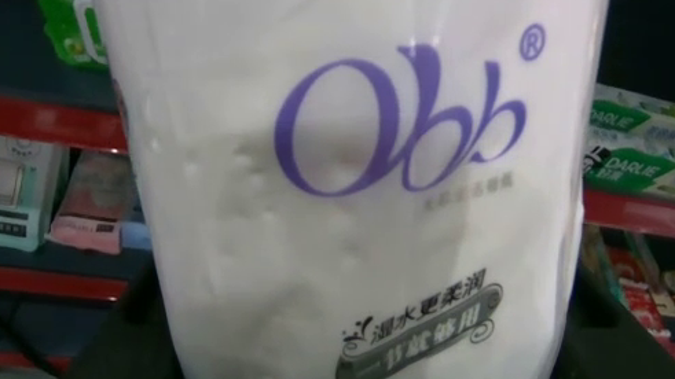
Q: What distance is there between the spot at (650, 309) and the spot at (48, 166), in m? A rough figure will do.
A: The distance is about 1.20 metres.
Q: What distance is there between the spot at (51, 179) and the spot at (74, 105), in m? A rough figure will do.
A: The distance is about 0.39 metres.
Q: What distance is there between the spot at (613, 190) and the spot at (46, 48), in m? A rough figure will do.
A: The distance is about 0.62 metres.
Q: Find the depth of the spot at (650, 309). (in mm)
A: Depth: 983 millimetres.
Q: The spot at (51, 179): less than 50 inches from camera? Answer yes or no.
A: yes
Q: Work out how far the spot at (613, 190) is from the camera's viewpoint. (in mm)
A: Close to 521 millimetres.
